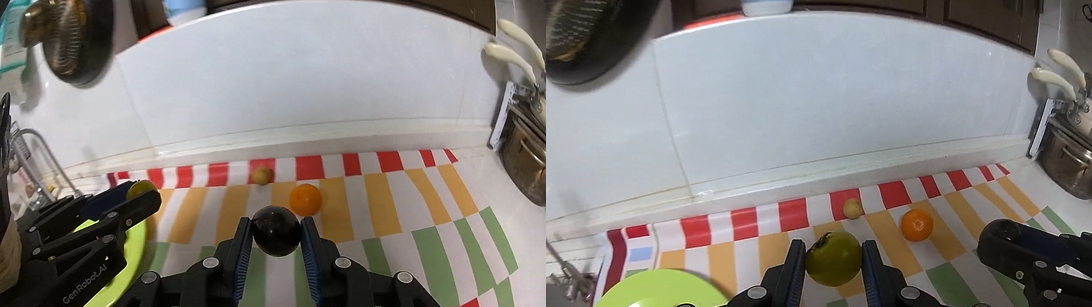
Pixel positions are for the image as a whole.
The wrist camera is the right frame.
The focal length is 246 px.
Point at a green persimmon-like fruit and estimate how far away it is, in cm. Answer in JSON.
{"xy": [834, 264], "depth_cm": 11.2}
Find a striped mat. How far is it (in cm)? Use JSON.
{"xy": [948, 273], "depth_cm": 25.3}
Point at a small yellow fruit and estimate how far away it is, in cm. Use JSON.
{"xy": [852, 208], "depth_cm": 31.7}
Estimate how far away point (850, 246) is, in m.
0.117
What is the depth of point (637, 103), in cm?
19.8
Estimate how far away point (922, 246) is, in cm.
28.9
